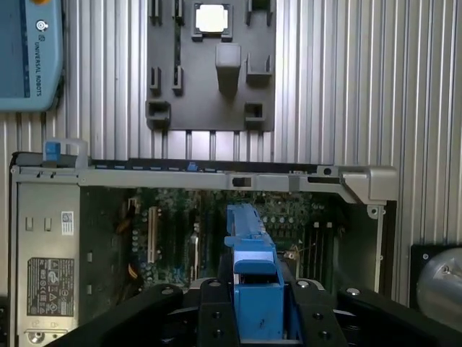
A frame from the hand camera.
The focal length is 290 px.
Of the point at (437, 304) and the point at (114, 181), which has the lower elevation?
The point at (437, 304)
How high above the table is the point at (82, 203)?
15.4 centimetres
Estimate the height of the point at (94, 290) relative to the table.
12.5 centimetres
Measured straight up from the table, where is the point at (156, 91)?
1.6 centimetres
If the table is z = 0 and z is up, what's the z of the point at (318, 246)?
1.5 centimetres
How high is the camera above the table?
46.4 centimetres
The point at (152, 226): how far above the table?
2.3 centimetres
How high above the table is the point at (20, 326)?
15.8 centimetres
